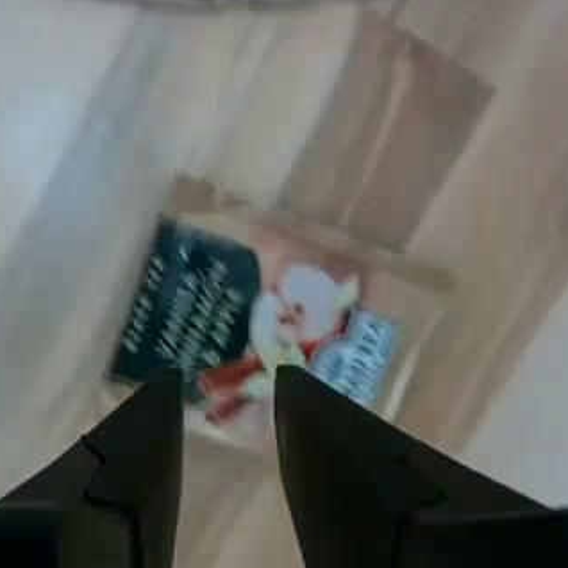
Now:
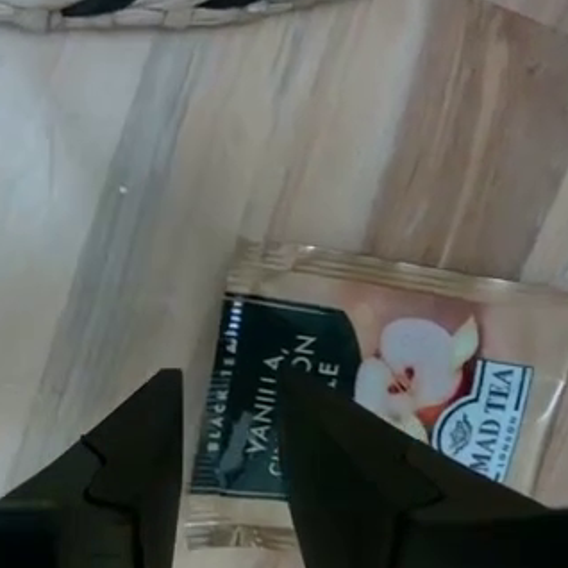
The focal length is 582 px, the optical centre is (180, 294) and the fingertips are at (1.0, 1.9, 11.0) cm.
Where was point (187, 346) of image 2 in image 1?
[124, 257]
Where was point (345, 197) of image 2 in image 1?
[270, 161]
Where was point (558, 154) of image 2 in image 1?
[442, 161]
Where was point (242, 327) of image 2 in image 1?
[171, 249]
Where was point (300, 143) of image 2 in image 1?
[241, 113]
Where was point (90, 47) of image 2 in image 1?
[85, 10]
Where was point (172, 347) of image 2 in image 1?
[112, 256]
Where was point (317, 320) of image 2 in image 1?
[231, 253]
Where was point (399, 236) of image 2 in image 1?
[309, 200]
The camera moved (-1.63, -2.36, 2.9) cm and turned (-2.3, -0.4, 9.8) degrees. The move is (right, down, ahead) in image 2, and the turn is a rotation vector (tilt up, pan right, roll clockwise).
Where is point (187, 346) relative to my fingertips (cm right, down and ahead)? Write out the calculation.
Same point in image 1: (124, 257)
Lens distortion: small
Corrected for the turn = (124, 257) rotated by (2.3, 0.4, -9.8) degrees = (120, 243)
Shift in y = 243 − 346 = -103 px
Pixels from centre = 243 − 294 = -51 px
Depth = (focal length × move down − pixels from centre × move ahead) ÷ shift = (582 × (-2.36) − (-51) × 2.9) ÷ (-103) = (-1373.52 − (-147.9)) ÷ (-103) = -1225.62 ÷ (-103) = 11.9 cm
Right of the camera = (x − centre x) × depth ÷ focal length = (187 − 180) × 11.9 ÷ 582 = 0.1 cm
Down from the camera = (y − centre y) × depth ÷ focal length = (346 − 294) × 11.9 ÷ 582 = 1.1 cm
Offset = (right, down, depth) − fingertips = (0.1, 1.1, 11.9) − (1.0, 1.9, 11.0) = (-0.9, -0.8, 0.9) cm
Is that point where the fingertips would close? maybe
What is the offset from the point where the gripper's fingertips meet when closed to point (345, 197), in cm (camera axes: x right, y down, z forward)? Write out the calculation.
Same point in image 1: (270, 161)
Lens distortion: small
Corrected for the turn = (270, 161) rotated by (2.3, 0.4, -9.8) degrees = (249, 122)
Shift in x = 249 − 345 = -96 px
Pixels from centre = 249 − 180 = 69 px
Depth = (focal length × move right − pixels from centre × move ahead) ÷ shift = (582 × (-1.63) − 69 × 2.9) ÷ (-96) = (-948.66 − 200.1) ÷ (-96) = -1148.76 ÷ (-96) = 12.0 cm
Right of the camera = (x − centre x) × depth ÷ focal length = (345 − 180) × 12.0 ÷ 582 = 3.4 cm
Down from the camera = (y − centre y) × depth ÷ focal length = (197 − 294) × 12.0 ÷ 582 = -2.0 cm
Offset = (right, down, depth) − fingertips = (3.4, -2.0, 12.0) − (1.0, 1.9, 11.0) = (2.4, -3.9, 1.0) cm
Is that point where the fingertips would close? no
